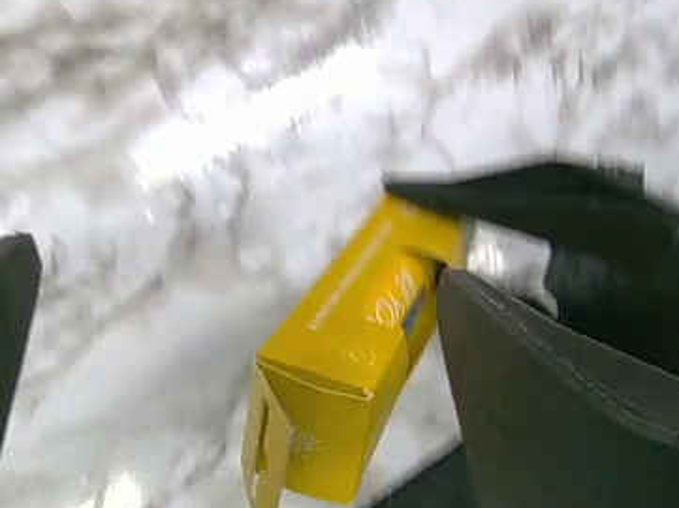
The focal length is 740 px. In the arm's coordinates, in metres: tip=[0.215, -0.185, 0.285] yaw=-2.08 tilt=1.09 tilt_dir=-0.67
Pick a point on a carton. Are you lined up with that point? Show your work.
Carton: at (328, 373)
Spot straight below the gripper: (108, 318)
Error right in the image ≈ 0.035 m
Error up in the image ≈ -0.019 m
Image right, in the arm's axes = (cos(yaw), sin(yaw)) = (cos(-2.08), sin(-2.08)) = (-0.487, -0.873)
Image up, in the arm's axes = (-sin(yaw), cos(yaw)) = (0.873, -0.487)
Move = error right · image right + error up · image up = 0.035 · (-0.487, -0.873) + (-0.019) · (0.873, -0.487) = (-0.034, -0.021) m
Target = tip + move = (0.215, -0.185) + (-0.034, -0.021) = (0.181, -0.206) m
Distance to move = √((-0.034)² + (-0.021)²) = 0.040 m
Lined up (within 0.02 m)? 0.040 ≥ 0.02, so no
